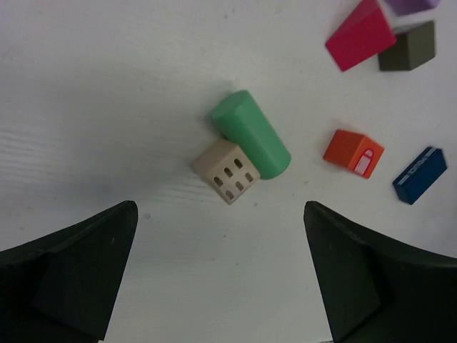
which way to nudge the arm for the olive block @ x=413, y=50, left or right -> right
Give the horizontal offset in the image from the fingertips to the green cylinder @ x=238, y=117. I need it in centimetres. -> right 1.2 cm
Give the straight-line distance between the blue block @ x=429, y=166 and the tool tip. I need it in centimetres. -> about 25.2 cm
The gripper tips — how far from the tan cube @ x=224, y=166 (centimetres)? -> about 3.9 cm
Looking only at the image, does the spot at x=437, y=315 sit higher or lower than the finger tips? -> lower
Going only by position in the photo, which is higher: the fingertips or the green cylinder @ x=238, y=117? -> the green cylinder @ x=238, y=117
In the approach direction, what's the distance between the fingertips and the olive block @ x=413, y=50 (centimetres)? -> about 12.8 cm
